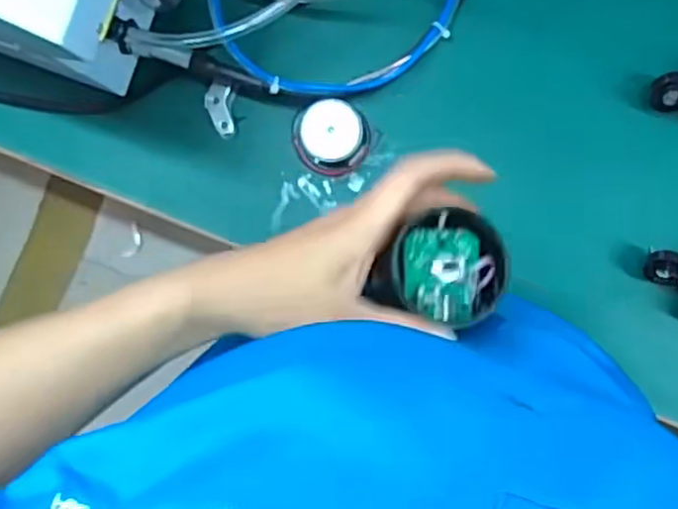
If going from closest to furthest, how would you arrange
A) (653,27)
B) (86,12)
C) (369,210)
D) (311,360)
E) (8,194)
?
(311,360), (369,210), (86,12), (653,27), (8,194)

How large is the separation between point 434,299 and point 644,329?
269 millimetres

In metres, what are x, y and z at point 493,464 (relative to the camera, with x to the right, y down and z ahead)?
(0.045, 0.061, 0.191)

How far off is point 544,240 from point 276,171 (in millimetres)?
209

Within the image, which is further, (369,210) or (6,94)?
(6,94)

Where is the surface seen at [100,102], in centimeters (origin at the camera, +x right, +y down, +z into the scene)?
(-17.4, -11.2, 51.6)

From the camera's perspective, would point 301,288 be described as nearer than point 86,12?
Yes

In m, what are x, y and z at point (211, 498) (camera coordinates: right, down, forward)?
(-0.033, 0.064, 0.180)

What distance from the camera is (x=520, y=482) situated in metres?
0.19

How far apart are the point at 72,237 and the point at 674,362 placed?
109.6 cm

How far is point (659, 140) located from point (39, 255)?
3.700 ft

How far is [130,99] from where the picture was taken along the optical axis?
0.52 meters

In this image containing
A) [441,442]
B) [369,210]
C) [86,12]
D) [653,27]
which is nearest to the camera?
[441,442]

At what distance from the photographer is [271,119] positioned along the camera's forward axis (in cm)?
51.2

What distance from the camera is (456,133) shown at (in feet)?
1.66

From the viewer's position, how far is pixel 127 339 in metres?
0.31

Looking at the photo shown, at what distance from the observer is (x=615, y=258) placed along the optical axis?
0.49 m

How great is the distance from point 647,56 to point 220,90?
322mm

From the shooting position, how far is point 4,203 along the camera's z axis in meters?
1.46

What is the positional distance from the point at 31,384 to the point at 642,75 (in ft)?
1.47

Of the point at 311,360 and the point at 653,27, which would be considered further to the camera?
the point at 653,27

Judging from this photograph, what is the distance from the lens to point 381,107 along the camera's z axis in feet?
1.65

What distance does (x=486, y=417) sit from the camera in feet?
0.68
